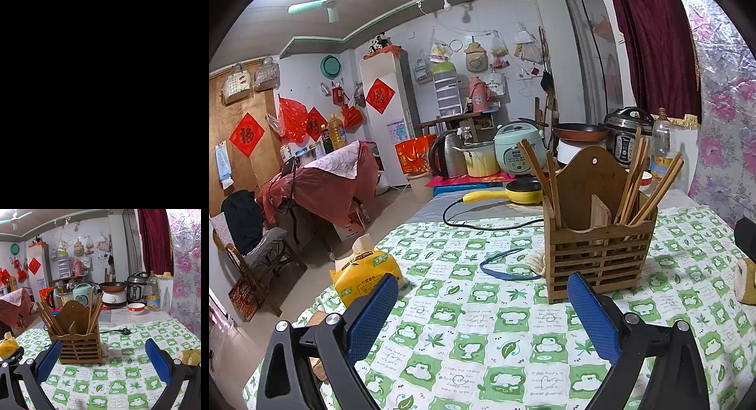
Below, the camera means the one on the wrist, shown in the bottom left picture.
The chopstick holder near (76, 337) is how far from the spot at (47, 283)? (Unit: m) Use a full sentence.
Measured in 3D, the distance from the spot at (47, 283) to the chopstick holder near (76, 337) is 2.41 metres.

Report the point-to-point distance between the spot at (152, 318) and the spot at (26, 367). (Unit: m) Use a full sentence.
The spot at (26, 367) lies at a distance from the spot at (152, 318) of about 0.65 metres.

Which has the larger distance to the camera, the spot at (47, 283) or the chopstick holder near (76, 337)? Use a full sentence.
Of the spot at (47, 283) and the chopstick holder near (76, 337), the one farther from the camera is the spot at (47, 283).

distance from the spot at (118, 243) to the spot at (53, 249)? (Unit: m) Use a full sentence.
In the real scene, the spot at (118, 243) and the spot at (53, 249) are separated by 1.59 metres, point to point.

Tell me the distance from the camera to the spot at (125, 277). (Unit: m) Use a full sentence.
From the lens, the spot at (125, 277) is about 2.16 metres away.

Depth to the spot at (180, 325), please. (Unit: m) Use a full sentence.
The distance between the lens and the spot at (180, 325) is 0.41 metres.

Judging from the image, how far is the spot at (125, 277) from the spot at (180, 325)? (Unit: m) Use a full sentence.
The straight-line distance between the spot at (125, 277) and the spot at (180, 325) is 1.93 metres.

